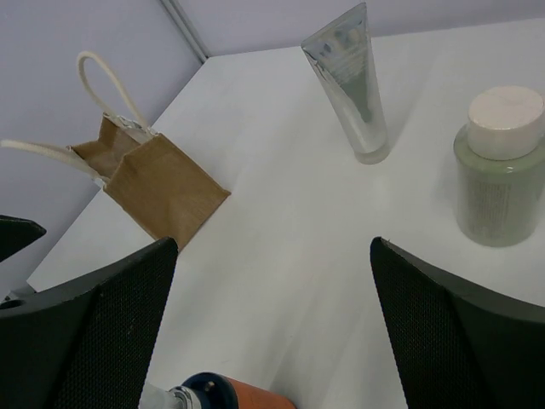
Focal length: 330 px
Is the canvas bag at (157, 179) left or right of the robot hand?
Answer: left
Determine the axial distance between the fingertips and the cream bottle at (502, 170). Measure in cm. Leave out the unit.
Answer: 9.6
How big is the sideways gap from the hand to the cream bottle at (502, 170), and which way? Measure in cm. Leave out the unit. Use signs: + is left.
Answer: -17.1
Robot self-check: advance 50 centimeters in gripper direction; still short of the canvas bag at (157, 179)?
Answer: no
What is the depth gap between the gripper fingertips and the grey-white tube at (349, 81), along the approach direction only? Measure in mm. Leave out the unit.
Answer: 254
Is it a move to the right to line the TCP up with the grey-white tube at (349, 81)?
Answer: yes
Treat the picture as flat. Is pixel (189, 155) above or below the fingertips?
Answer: above
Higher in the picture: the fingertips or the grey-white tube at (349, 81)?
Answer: the grey-white tube at (349, 81)
